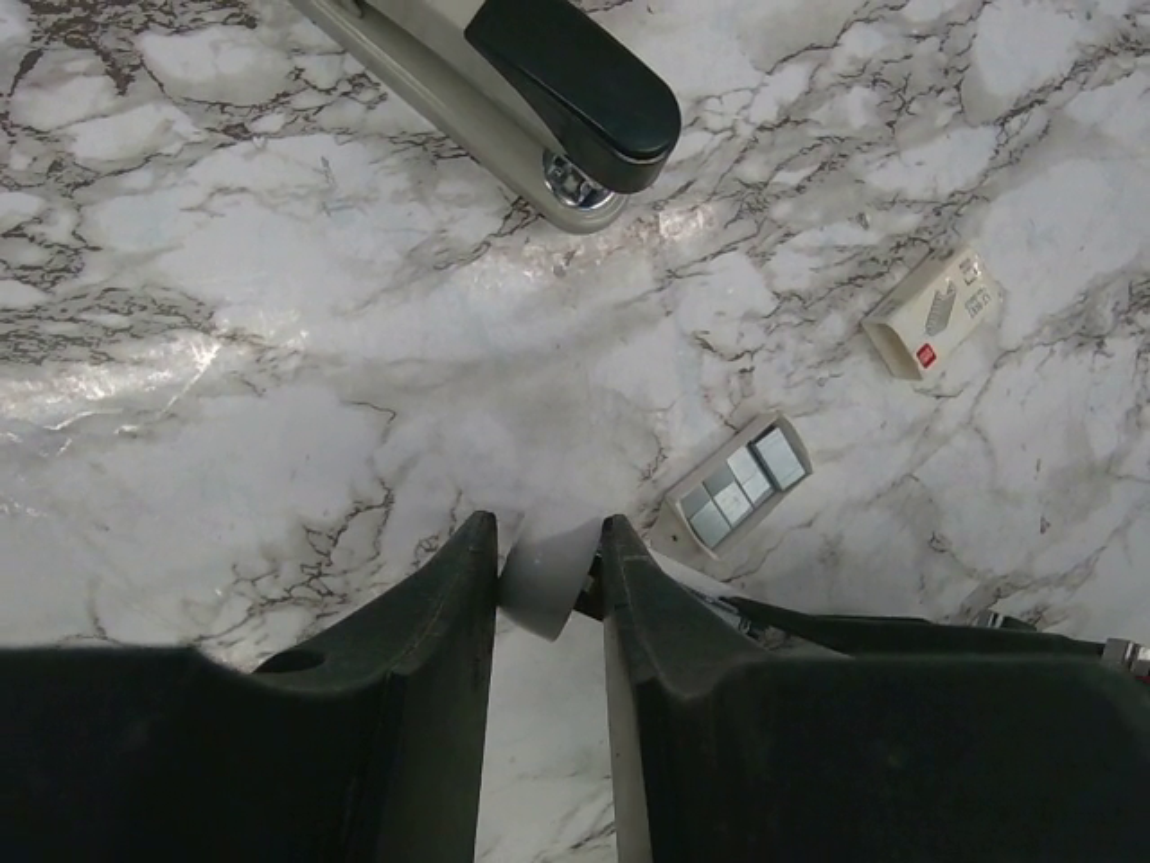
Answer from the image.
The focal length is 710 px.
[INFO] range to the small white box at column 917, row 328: 289 millimetres
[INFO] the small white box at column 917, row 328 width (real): 35 millimetres
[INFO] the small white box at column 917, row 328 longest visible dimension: 58 millimetres
